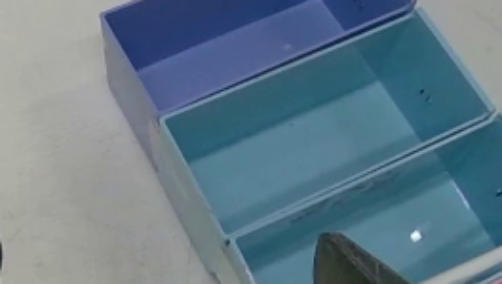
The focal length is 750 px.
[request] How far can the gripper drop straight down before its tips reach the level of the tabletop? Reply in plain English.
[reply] The tips are 27.3 centimetres up.
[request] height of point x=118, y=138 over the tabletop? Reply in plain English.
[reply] It's 0.0 centimetres up.
